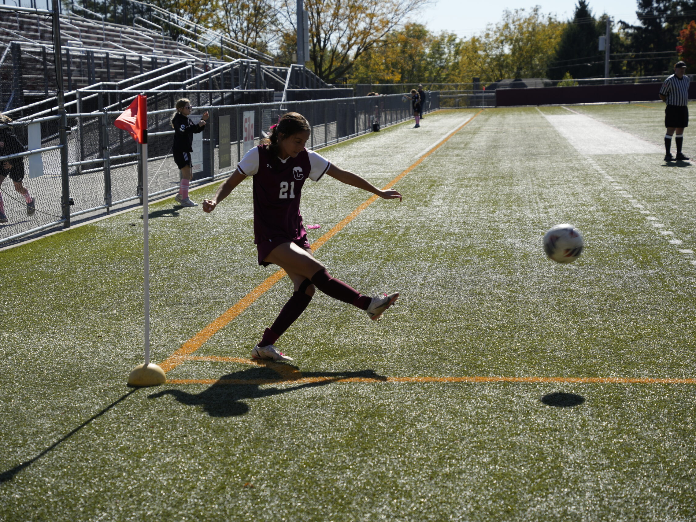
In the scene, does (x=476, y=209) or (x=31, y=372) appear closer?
(x=31, y=372)

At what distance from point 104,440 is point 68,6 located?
32.8 m

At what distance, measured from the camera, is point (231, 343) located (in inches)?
213

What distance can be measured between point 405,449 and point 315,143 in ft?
66.8

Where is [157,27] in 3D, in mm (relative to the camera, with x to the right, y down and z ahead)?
(-10297, -12600, 40239)

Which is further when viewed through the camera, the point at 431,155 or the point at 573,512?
the point at 431,155

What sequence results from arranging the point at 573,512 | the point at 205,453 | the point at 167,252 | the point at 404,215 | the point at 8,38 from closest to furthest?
the point at 573,512, the point at 205,453, the point at 167,252, the point at 404,215, the point at 8,38

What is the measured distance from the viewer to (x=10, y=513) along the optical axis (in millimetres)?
3109

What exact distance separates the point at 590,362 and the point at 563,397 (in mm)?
702

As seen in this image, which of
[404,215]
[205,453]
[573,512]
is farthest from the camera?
[404,215]

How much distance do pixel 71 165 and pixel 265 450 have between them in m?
8.76

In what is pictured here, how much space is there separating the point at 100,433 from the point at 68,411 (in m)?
0.41

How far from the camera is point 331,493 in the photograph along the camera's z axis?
10.6 feet

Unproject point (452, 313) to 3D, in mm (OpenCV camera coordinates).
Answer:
(856, 429, 6121)

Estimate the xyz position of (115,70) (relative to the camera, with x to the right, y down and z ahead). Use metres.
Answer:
(-8.17, -6.69, 26.12)

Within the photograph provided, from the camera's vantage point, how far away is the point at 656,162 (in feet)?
54.2

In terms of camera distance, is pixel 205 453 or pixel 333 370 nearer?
pixel 205 453

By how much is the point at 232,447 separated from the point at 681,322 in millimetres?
3733

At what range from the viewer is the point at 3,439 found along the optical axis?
3817 mm

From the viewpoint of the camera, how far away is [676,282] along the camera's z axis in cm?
691

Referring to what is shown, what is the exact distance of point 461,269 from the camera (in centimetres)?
768

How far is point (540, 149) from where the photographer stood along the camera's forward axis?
20.6 metres

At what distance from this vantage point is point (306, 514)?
3.07 meters
